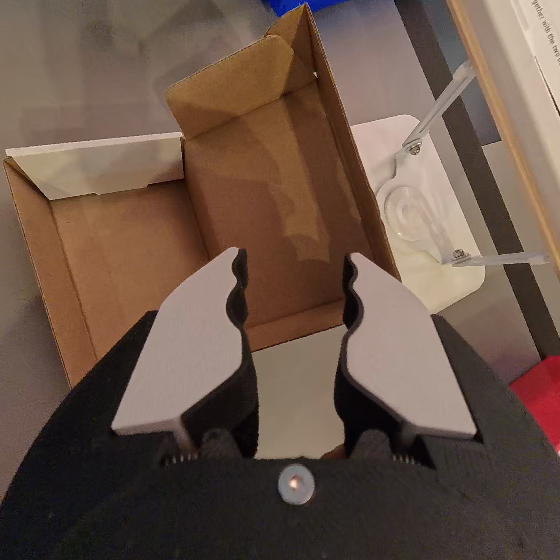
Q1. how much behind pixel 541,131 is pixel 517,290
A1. Pixel 517,290 sits 21.7 centimetres further back.

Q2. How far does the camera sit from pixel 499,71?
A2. Maybe 16.4 centimetres.

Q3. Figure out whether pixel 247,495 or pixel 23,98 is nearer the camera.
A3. Closer: pixel 247,495

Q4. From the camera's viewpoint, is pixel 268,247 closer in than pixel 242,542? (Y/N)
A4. N.

